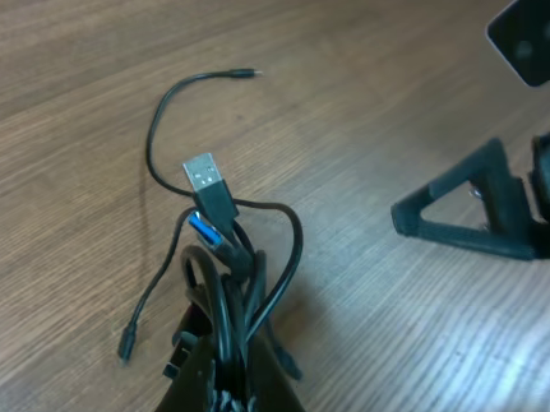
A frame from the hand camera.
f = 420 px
Operator: the depth at point (x=419, y=69), in centimeters? A rough figure will do.
Robot: 46
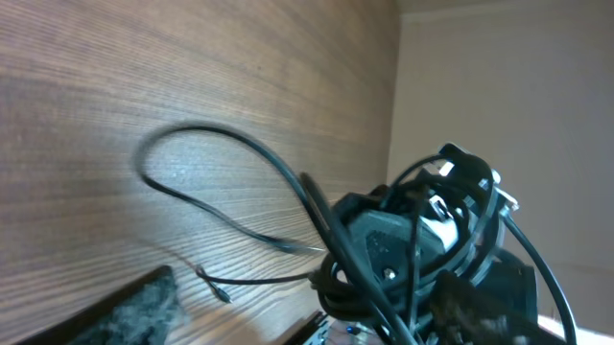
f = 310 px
Operator: the depth at point (x=53, y=318), in centimeters? A rough figure will do.
Robot: 22
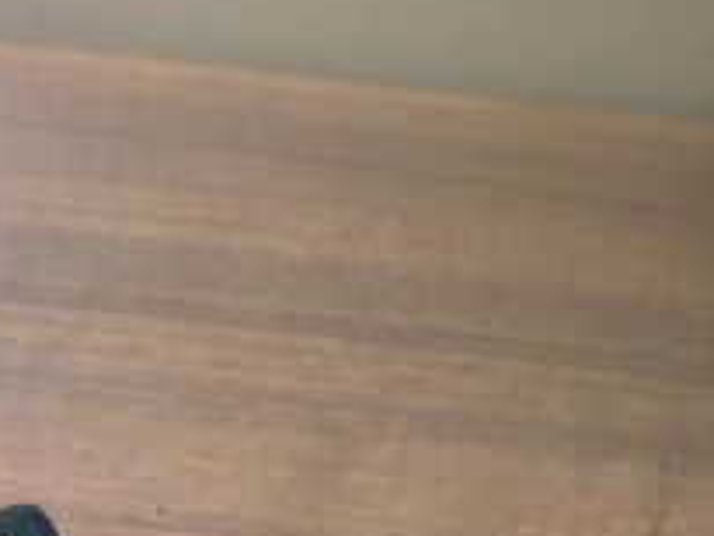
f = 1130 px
Operator: the depth at point (x=297, y=283), in centimeters? A rough figure will do.
Robot: 46
